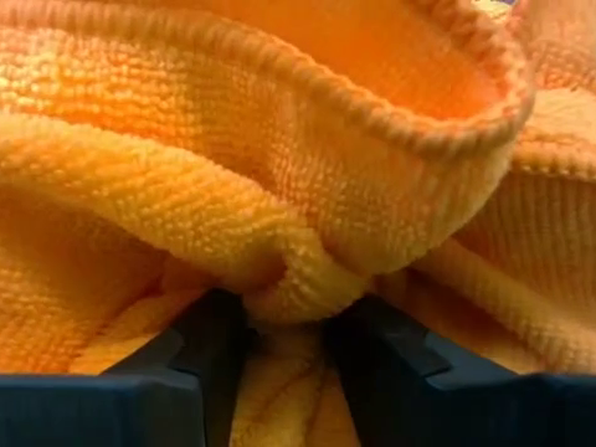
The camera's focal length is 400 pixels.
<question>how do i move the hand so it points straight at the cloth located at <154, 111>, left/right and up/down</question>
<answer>Roughly 2.9cm left and 5.0cm up.</answer>
